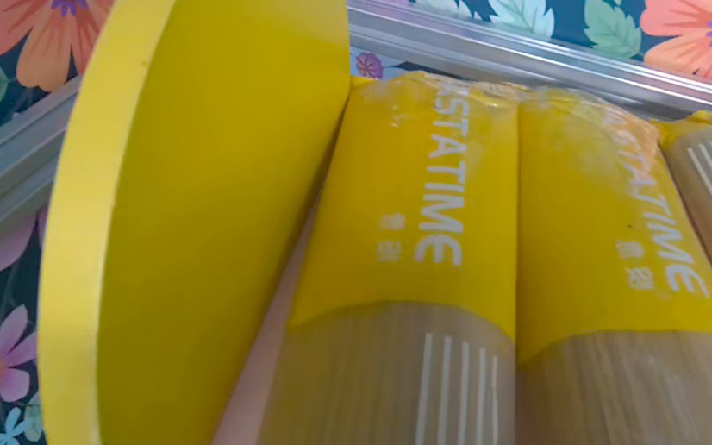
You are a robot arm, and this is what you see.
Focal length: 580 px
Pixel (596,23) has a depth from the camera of 36.2 centimetres.
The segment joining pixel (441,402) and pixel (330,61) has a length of 14.1 centimetres.
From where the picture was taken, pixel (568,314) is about 18.7 centimetres away.
